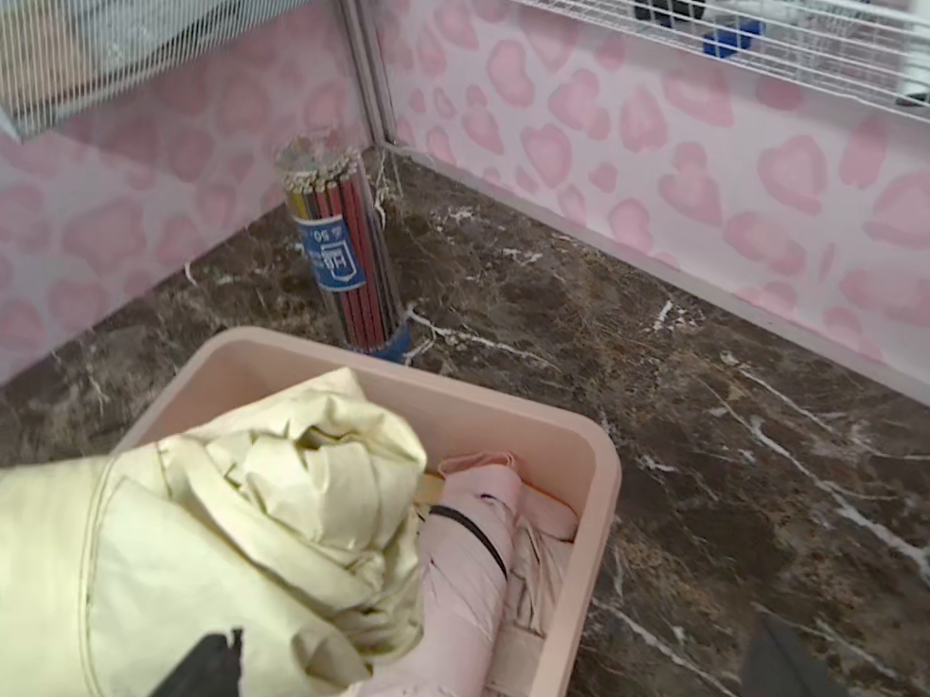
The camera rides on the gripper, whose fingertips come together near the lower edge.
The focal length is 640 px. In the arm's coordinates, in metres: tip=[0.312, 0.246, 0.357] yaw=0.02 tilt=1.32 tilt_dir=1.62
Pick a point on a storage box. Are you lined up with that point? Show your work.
Storage box: pixel (467, 419)
Where the gripper would land, going straight down: below the picture
Gap right in the picture ≈ -0.027 m
Gap up in the picture ≈ 0.222 m
Picture right, in the arm's axes = (cos(yaw), sin(yaw)) = (cos(0.02), sin(0.02)) = (1.000, 0.020)
Picture up, in the arm's axes = (-sin(yaw), cos(yaw)) = (-0.020, 1.000)
Move = gap right * picture right + gap up * picture up = -0.027 * (1.000, 0.020) + 0.222 * (-0.020, 1.000) = (-0.031, 0.221) m
Goal = tip + move = (0.312, 0.246) + (-0.031, 0.221) = (0.281, 0.467) m
Distance to move = sqrt((-0.031)^2 + 0.221^2) = 0.223 m
Lined up (within 0.02 m)? 0.223 >= 0.02, so no
